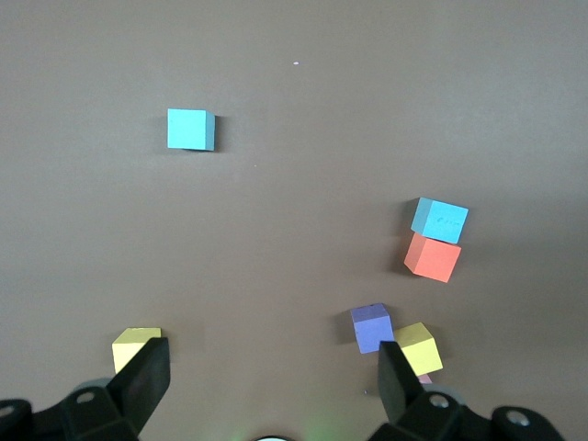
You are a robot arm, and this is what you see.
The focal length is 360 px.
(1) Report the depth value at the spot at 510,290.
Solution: 64.5 cm
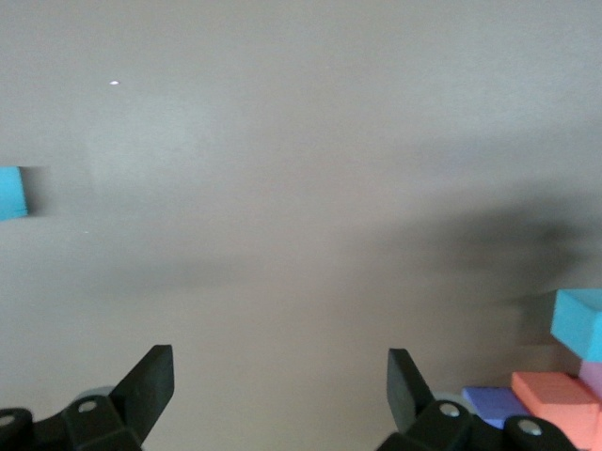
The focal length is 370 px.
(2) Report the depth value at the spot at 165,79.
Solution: 39.6 cm
